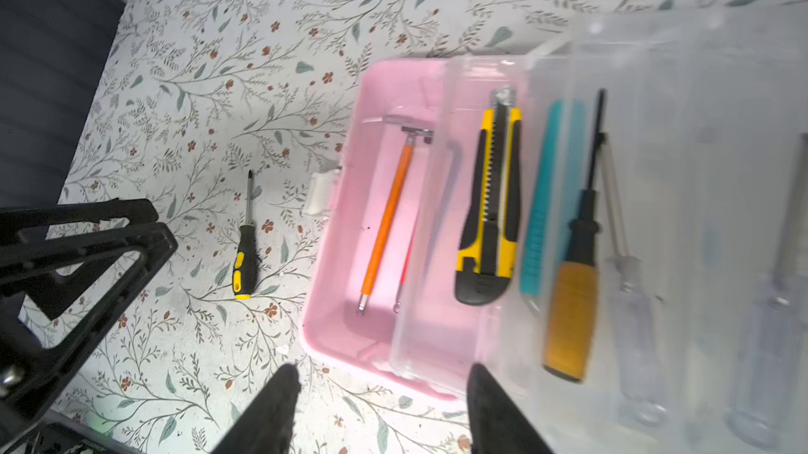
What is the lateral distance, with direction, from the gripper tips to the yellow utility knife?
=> 3.2 inches right
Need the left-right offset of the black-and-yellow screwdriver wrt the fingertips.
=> 6.3 inches left
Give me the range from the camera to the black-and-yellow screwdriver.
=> 14.8 inches
